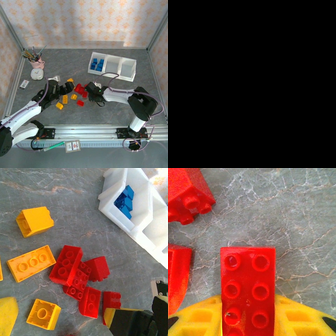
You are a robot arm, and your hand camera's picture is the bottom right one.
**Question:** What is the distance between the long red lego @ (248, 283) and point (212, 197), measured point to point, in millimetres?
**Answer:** 65 mm

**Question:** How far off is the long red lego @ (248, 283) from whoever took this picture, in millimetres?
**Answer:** 77 mm

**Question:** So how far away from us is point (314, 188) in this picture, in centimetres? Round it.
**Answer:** 9 cm

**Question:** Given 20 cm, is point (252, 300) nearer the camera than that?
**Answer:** yes

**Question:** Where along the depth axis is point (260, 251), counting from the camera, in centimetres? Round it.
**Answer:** 7 cm

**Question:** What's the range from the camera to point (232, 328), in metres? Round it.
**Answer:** 0.08 m

